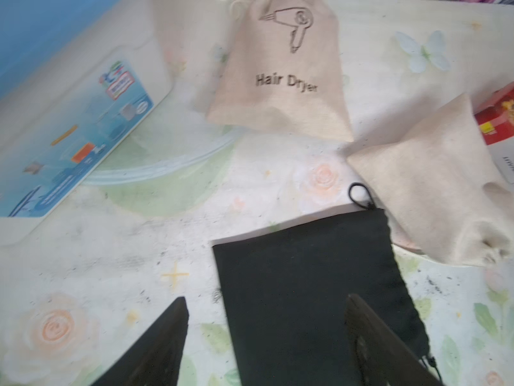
Of the beige pouch at (434, 177) and the black cloth drawstring pouch at (290, 274), the manipulator's fingertips sit nearer to the black cloth drawstring pouch.
